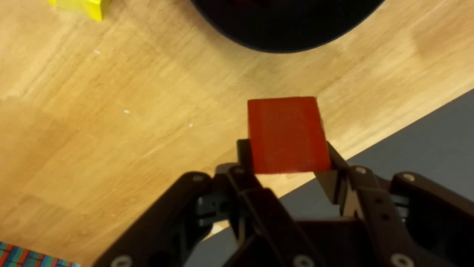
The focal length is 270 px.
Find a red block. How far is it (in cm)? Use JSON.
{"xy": [287, 133], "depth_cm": 14.2}
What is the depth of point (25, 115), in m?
0.305
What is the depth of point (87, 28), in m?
0.254
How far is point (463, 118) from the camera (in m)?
0.412
